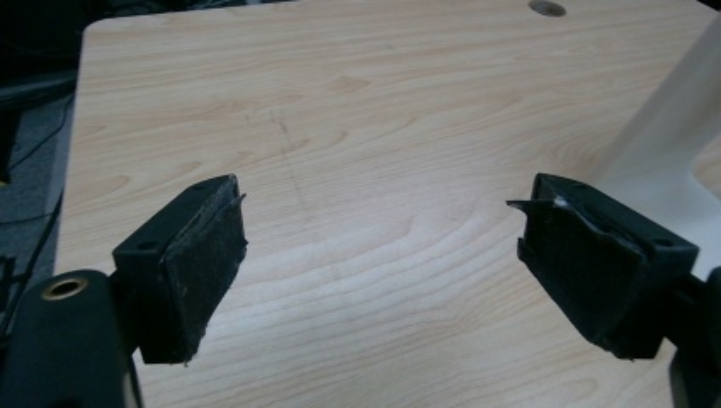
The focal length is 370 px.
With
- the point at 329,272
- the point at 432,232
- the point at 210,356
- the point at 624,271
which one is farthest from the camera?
the point at 432,232

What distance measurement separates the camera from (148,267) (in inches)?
2.64

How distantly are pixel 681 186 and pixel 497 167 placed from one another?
138 mm

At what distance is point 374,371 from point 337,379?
0.068ft

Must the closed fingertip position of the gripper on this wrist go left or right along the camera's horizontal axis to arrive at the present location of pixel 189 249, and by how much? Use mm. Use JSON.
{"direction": "left", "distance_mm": 40}

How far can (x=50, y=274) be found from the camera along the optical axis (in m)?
0.85

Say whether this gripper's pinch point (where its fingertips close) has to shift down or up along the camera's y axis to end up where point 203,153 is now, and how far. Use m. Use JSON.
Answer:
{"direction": "up", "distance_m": 0.034}

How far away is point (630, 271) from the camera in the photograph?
0.222ft

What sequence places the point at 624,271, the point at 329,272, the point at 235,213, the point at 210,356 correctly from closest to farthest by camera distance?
the point at 624,271
the point at 235,213
the point at 210,356
the point at 329,272

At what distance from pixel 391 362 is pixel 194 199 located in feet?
0.51

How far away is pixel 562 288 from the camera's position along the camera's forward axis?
0.09 metres

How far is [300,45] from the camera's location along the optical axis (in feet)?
1.27

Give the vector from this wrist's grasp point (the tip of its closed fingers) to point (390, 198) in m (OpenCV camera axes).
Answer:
(0.017, 0.000, 0.164)

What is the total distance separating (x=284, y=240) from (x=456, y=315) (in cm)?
11.8

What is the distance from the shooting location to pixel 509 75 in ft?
1.26

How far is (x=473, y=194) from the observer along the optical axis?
0.28 meters

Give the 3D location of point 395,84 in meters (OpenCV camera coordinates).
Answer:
(0.034, -0.117, 0.358)

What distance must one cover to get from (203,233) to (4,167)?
4.473 feet

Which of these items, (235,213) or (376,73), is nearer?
(235,213)

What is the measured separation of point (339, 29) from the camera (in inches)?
16.28

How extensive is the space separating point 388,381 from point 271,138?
200 millimetres

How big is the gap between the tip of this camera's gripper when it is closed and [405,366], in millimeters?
134

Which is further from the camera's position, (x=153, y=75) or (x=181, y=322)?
(x=153, y=75)

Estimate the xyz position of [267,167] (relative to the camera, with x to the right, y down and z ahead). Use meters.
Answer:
(-0.071, -0.028, 0.281)

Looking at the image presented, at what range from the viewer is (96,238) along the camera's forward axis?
0.23 m

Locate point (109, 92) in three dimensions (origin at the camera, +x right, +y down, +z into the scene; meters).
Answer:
(-0.219, -0.098, 0.320)

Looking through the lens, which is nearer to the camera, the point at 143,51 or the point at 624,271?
the point at 624,271
